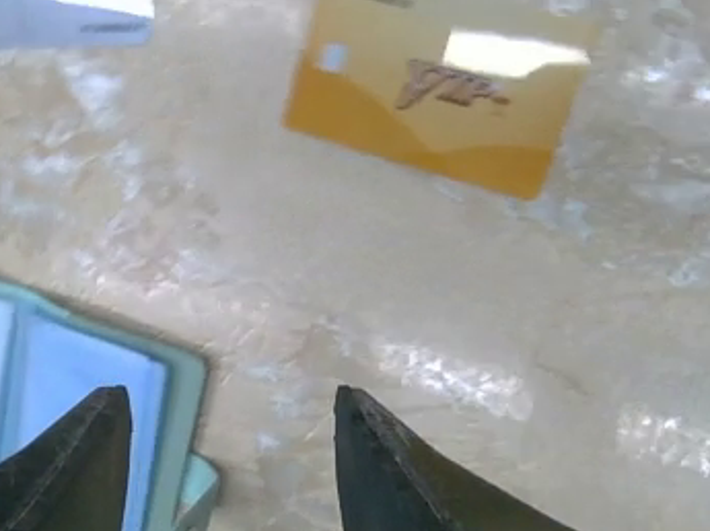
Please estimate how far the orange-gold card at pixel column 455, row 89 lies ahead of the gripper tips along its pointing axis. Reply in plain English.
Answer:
That'd be 0.130 meters.
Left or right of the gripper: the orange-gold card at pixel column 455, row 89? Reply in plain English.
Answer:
Right.
